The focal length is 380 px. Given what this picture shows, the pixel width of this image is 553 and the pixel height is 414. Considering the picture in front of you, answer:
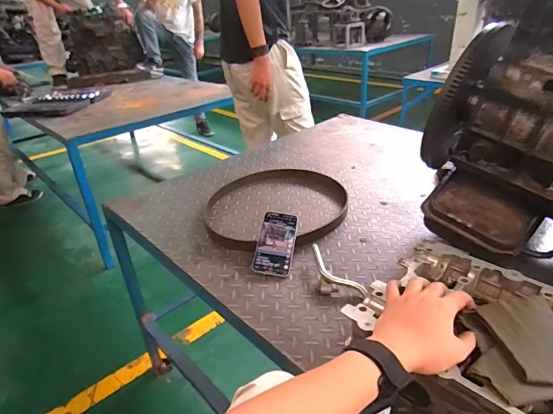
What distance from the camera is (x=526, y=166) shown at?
69.8 centimetres

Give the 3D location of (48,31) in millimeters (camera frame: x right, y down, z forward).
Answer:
(-1230, -949, 2048)

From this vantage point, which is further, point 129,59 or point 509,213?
point 129,59

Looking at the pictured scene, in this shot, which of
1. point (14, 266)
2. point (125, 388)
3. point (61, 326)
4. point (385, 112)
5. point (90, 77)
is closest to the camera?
point (125, 388)

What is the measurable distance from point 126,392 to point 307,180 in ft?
3.02

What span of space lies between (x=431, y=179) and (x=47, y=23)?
2.11 meters

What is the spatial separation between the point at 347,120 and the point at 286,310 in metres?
0.98

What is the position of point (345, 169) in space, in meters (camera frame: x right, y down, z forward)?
(0.207, -0.113, 1.137)

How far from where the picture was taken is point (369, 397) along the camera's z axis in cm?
36.4

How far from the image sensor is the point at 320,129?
4.601 ft

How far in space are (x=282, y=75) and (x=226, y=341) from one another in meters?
1.03

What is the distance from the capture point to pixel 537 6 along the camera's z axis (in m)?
0.59

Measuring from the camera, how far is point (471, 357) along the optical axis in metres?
0.43

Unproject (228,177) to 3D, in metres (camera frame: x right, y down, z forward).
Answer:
(-0.140, -0.084, 1.101)

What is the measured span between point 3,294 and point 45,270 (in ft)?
0.64

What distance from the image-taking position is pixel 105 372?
52.12 inches

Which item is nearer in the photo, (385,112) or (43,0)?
(43,0)

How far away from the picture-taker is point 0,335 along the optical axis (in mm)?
1483

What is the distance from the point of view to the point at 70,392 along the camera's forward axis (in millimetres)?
1253

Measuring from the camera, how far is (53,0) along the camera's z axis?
1.95m

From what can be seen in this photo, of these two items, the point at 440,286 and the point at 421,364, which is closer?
the point at 421,364

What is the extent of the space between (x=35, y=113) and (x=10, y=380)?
1.12 metres

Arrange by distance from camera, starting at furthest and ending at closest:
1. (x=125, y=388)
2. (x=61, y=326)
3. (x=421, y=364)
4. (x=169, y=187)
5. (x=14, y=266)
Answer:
(x=14, y=266) → (x=61, y=326) → (x=125, y=388) → (x=169, y=187) → (x=421, y=364)
